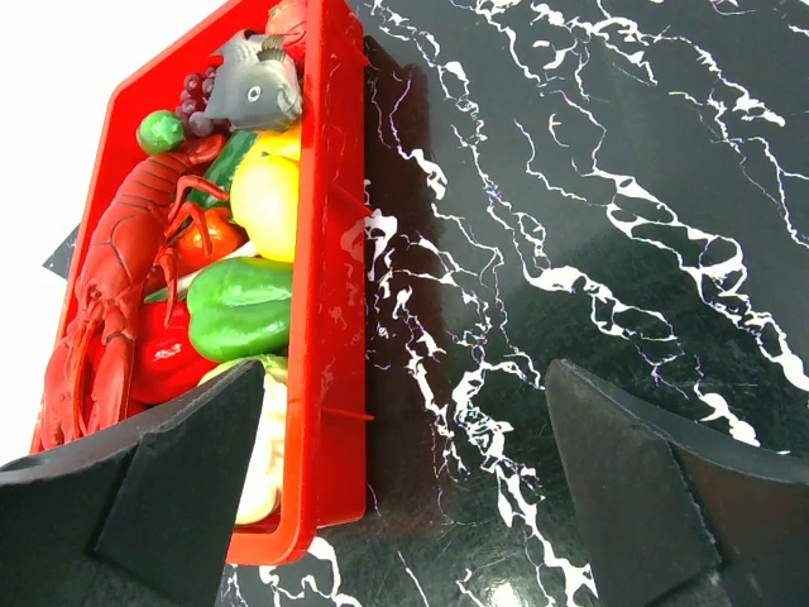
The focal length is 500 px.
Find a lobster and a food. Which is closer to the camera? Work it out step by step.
Lobster: pixel (147, 211), depth ≈ 38.8 cm
Food: pixel (259, 500), depth ≈ 25.9 cm
Compare the depths: 25.9 < 38.8
Closer to the camera: food
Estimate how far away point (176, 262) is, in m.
0.371
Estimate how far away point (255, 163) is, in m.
0.322
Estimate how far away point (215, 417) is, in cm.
11.3
